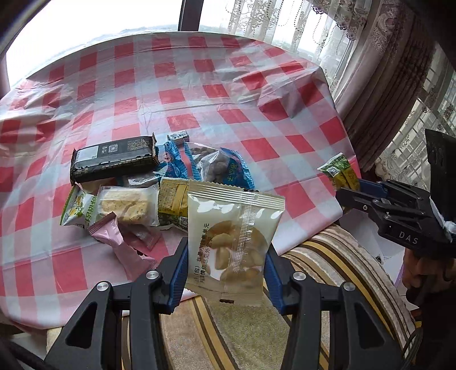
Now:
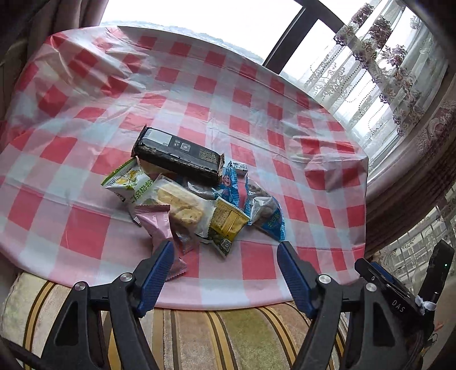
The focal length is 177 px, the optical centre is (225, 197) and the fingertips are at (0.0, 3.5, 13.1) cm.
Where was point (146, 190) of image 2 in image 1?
[94, 208]
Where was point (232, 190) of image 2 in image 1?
[176, 162]
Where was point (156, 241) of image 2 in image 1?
[115, 251]
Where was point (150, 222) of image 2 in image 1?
[103, 237]
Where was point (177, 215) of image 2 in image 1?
[125, 216]
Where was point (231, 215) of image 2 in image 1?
[179, 190]
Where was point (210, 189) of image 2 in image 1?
[152, 174]
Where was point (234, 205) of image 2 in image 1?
[181, 178]
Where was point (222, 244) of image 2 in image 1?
[181, 223]
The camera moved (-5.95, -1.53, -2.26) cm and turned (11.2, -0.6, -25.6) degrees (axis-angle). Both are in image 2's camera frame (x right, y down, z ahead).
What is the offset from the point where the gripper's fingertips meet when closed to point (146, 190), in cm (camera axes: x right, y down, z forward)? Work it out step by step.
Same point in image 1: (94, 208)
Lens distortion: too large to triangulate
Depth by eye: about 19.0 cm
Right of the camera: about -9.1 cm
Down from the camera: about -0.8 cm
Offset = (right, down, depth) - fingertips = (-9.1, -0.8, 19.0) - (0.0, 3.5, 13.1) = (-9.1, -4.3, 5.9) cm
If I closed now, would that point be between the fingertips? no
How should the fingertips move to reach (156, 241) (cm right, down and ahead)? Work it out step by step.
Same point in image 1: (115, 251)
Lens distortion: too large to triangulate
Depth by eye: about 16.9 cm
Right of the camera: about -7.1 cm
Down from the camera: about 4.6 cm
Offset = (right, down, depth) - fingertips = (-7.1, 4.6, 16.9) - (0.0, 3.5, 13.1) = (-7.1, 1.1, 3.8) cm
If I closed now, would that point be between the fingertips? no
